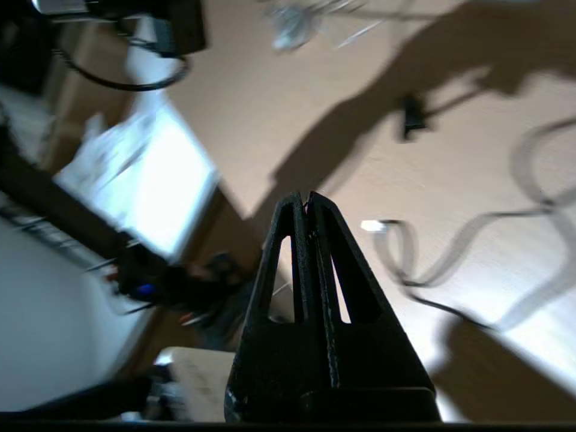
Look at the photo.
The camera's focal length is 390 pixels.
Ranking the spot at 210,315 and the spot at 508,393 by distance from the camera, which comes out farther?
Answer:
the spot at 210,315
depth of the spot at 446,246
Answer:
41.8 cm
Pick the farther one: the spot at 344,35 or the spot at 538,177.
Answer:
the spot at 344,35
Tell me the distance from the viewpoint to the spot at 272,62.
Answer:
75.7 cm
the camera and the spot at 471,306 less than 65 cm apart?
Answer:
yes
